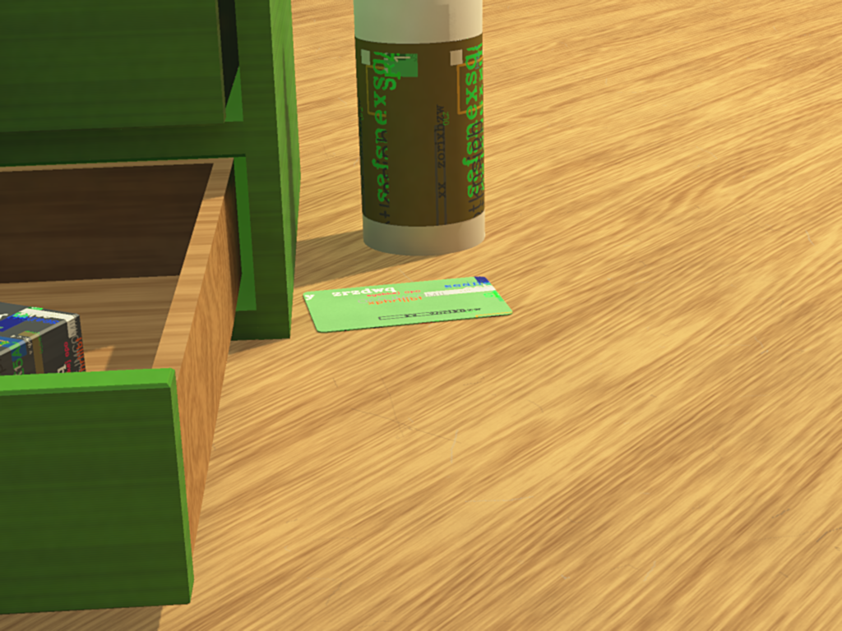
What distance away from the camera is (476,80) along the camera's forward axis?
70.3cm

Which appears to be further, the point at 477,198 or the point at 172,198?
the point at 477,198

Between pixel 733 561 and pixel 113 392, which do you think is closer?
pixel 113 392

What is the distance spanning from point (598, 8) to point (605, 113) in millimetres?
506

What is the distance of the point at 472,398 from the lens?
0.548 meters

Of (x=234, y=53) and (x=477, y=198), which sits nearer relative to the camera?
(x=234, y=53)

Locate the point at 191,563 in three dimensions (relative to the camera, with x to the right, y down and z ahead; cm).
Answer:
(-6.2, 6.7, 39.1)

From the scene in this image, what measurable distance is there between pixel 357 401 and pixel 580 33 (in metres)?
0.863

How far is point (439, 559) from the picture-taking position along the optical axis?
43.4 cm

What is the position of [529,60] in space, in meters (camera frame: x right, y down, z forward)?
(0.091, -0.214, 1.217)

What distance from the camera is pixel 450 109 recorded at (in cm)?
69.5

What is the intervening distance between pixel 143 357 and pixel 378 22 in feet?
0.721

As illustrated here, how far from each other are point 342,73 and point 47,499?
0.848 meters

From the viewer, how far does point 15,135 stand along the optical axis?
1.894 ft

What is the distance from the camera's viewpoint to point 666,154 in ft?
2.943

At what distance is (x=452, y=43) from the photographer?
685 millimetres

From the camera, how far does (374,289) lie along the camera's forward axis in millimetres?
668
